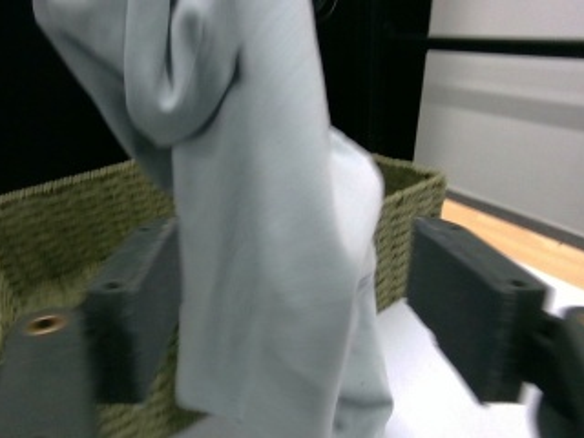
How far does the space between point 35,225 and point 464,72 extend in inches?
59.47

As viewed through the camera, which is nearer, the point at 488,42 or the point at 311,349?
the point at 311,349

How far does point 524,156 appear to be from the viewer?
1.427 meters

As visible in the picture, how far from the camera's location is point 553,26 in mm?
1224

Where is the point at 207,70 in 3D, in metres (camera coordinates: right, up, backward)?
(-0.034, 0.060, -0.157)

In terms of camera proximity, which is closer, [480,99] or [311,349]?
[311,349]

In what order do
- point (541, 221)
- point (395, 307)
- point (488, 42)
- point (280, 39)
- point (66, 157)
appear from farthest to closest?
1. point (541, 221)
2. point (488, 42)
3. point (66, 157)
4. point (395, 307)
5. point (280, 39)

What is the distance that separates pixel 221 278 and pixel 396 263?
22.0cm

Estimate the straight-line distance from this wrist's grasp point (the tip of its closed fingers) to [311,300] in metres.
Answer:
0.050

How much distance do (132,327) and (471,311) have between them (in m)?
0.072

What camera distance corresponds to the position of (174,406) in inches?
10.69

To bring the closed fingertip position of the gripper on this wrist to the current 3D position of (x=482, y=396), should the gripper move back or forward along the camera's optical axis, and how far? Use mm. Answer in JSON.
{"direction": "back", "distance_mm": 25}

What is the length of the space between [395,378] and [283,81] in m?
0.253

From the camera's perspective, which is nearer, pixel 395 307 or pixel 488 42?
pixel 395 307

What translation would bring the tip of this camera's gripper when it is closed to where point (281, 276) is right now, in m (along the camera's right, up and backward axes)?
(-0.004, -0.016, -0.043)

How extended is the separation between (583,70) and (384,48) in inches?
23.55

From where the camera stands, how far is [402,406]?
0.964 ft

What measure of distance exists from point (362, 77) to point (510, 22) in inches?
18.98

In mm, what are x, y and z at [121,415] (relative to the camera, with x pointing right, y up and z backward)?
(-111, -128, -249)

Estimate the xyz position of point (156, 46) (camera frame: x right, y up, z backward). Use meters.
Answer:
(-0.057, 0.073, -0.162)

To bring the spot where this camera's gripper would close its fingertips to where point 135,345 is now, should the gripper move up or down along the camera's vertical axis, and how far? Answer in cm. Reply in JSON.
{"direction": "down", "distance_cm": 1.9}

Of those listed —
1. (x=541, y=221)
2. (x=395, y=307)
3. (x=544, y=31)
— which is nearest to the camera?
(x=395, y=307)

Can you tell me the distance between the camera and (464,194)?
1.651m

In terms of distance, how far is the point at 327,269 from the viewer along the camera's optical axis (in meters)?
0.156

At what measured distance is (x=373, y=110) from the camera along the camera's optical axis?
1.544 metres

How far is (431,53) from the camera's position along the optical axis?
1560 mm

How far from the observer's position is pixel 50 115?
92.0 centimetres
